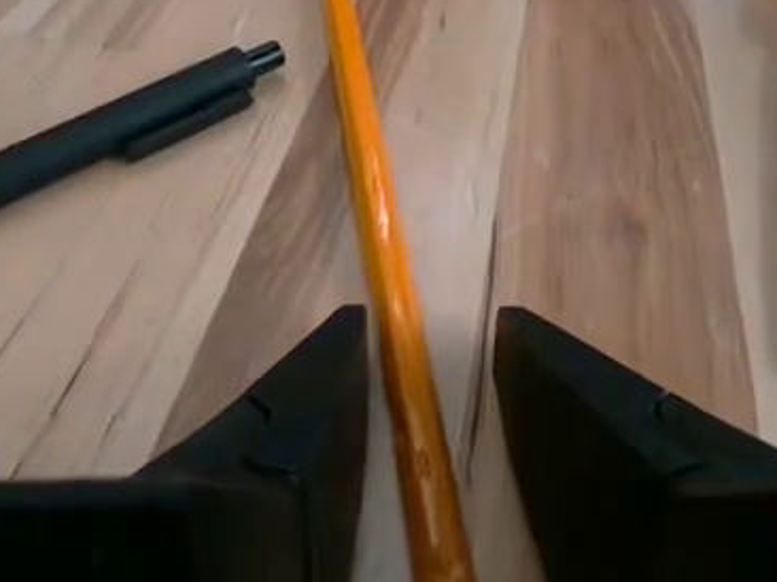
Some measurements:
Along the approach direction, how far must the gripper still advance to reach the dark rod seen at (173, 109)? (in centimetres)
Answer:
I'd say 3.2 cm.
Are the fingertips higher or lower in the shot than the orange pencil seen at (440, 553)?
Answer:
In the shot, the fingertips appear higher than the orange pencil seen at (440, 553).
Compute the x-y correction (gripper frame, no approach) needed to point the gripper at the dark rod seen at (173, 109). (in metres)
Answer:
Go 0.049 m to the left and 0.030 m up.
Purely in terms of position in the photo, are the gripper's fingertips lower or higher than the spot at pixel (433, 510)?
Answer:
The gripper's fingertips are higher in the photo.
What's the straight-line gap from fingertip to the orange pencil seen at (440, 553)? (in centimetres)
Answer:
The gap is 3.4 cm.
